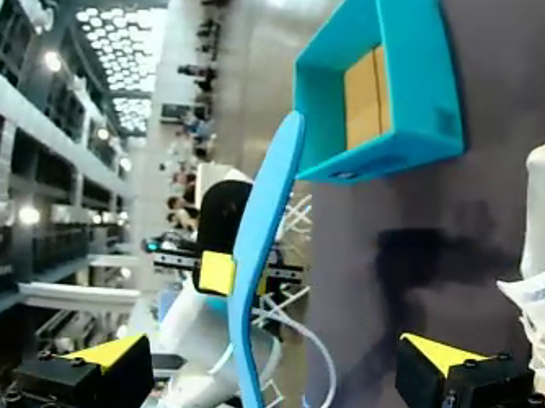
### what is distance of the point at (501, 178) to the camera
38.7 centimeters.

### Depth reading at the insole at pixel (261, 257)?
18.0 centimeters.

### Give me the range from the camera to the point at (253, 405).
19.4 centimeters.

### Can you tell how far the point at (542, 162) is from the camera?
23.3 centimeters.

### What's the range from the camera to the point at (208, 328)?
44.2 centimeters.

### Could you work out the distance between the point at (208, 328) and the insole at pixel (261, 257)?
30.9 centimeters.

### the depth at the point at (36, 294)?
578.6 centimeters.

